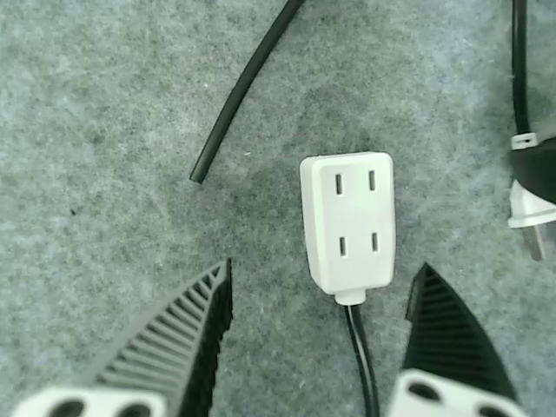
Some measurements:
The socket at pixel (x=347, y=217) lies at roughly 135mm from the camera.
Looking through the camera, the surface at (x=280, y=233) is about 153mm away.
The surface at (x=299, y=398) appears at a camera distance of 152mm.
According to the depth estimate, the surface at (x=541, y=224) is 172mm from the camera.
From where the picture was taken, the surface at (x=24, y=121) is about 140mm away.
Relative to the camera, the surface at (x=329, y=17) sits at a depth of 159mm.
